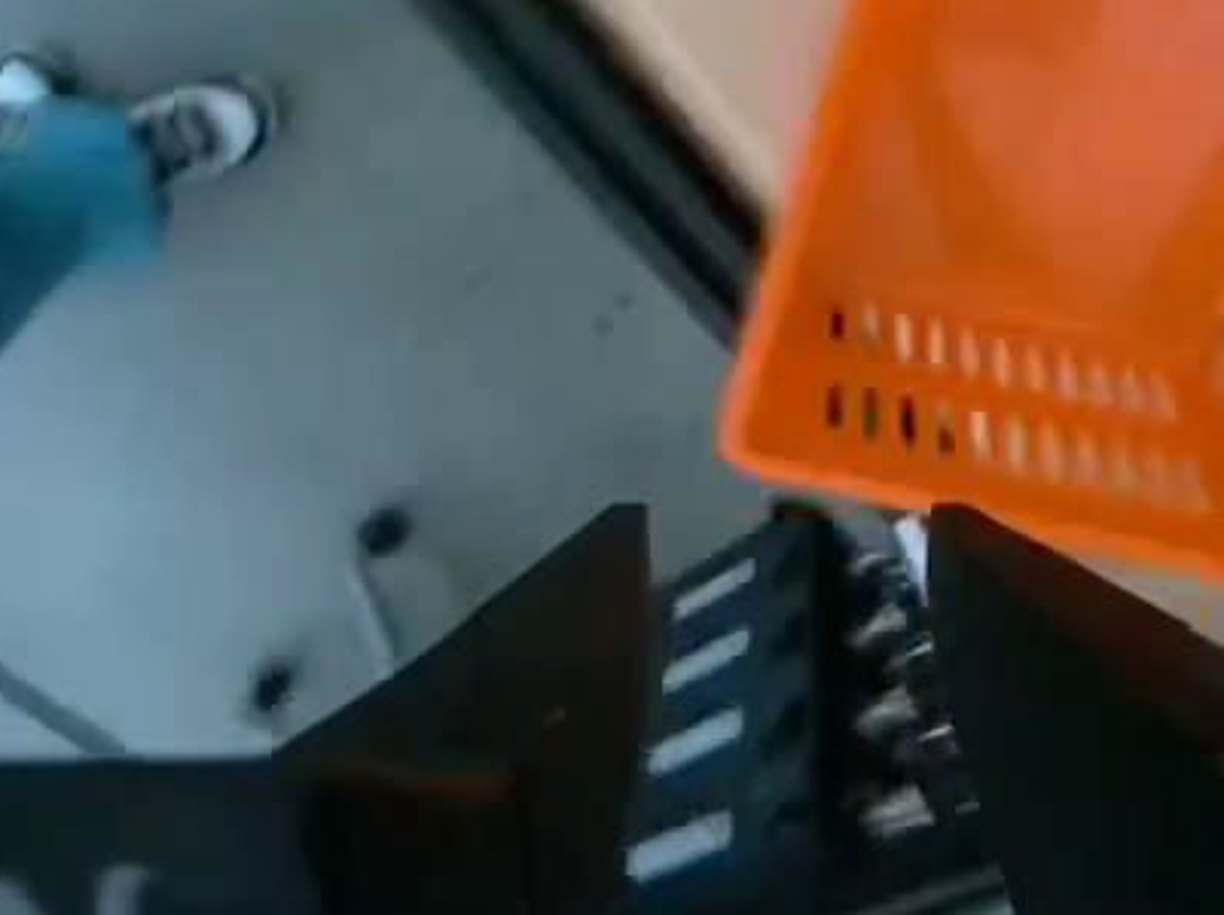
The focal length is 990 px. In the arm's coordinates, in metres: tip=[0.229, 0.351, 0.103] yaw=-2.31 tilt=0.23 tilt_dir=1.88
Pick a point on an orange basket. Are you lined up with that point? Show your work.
Orange basket: pixel (1201, 163)
Spot straight below the gripper: (825, 183)
Gap right in the image ≈ 0.075 m
Gap up in the image ≈ 0.007 m
Image right, in the arm's axes = (cos(yaw), sin(yaw)) = (cos(-2.31), sin(-2.31)) = (-0.674, -0.739)
Image up, in the arm's axes = (-sin(yaw), cos(yaw)) = (0.739, -0.674)
Move = gap right * image right + gap up * image up = 0.075 * (-0.674, -0.739) + 0.007 * (0.739, -0.674) = (-0.045, -0.060) m
Goal = tip + move = (0.229, 0.351) + (-0.045, -0.060) = (0.184, 0.291) m
Length of the move = sqrt((-0.045)^2 + (-0.060)^2) = 0.075 m
Lined up (within 0.02 m)? 0.075 >= 0.02, so no
